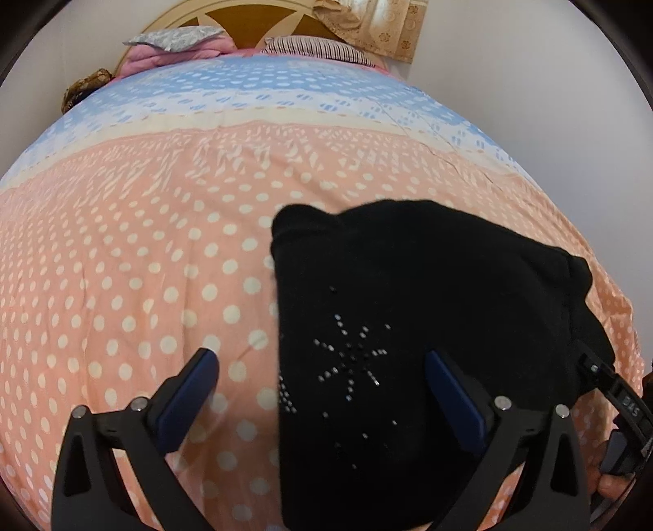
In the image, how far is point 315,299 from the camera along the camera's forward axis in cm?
12.0

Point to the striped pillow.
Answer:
(314, 47)

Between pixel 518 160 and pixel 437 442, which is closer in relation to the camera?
pixel 437 442

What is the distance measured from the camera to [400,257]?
14.2 cm

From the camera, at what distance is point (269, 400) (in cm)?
10.3

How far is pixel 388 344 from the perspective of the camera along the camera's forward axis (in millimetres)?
110

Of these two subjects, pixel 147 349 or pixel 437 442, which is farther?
pixel 147 349

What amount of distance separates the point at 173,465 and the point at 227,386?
50 millimetres

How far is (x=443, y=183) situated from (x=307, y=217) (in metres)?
0.190

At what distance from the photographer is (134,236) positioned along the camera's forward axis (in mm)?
143

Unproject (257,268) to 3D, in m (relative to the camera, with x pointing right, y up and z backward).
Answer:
(-0.035, 0.007, -0.141)

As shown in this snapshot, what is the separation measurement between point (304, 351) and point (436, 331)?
0.224 ft

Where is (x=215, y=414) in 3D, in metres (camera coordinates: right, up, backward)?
(-0.046, -0.060, -0.095)

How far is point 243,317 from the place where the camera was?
123mm

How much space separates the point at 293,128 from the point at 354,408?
0.980 ft

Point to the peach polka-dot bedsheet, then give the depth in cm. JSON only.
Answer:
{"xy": [123, 266], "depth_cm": 12.9}

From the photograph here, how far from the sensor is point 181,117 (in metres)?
0.269

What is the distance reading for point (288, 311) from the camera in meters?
0.118

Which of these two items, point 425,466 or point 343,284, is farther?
point 343,284
